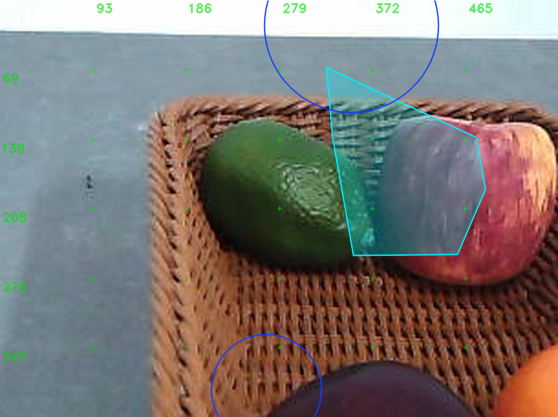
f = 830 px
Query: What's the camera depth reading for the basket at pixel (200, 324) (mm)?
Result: 254 millimeters
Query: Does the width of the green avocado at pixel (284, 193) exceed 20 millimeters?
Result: Yes
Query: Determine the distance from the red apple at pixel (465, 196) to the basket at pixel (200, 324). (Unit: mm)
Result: 136 millimeters
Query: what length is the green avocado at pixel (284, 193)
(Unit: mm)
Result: 82 millimeters
